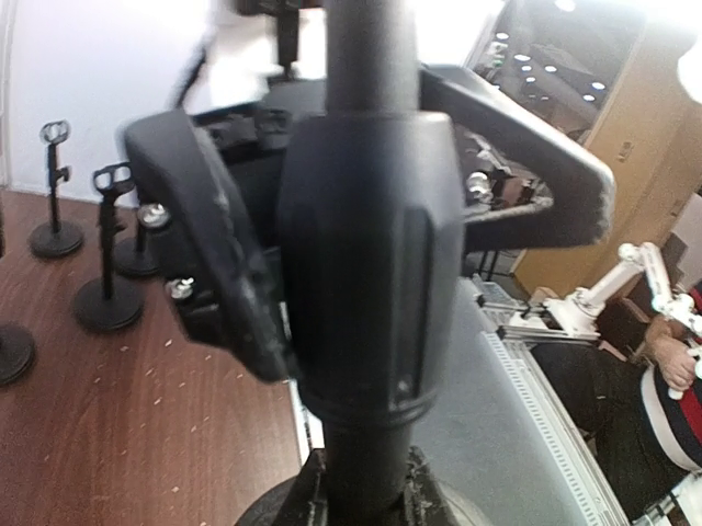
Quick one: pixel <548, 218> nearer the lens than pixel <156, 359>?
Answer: Yes.
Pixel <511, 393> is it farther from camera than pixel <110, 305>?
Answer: Yes.
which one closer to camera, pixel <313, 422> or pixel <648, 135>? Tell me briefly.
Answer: Pixel <313, 422>, by the look of it.
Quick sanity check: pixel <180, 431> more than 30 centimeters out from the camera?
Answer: Yes.
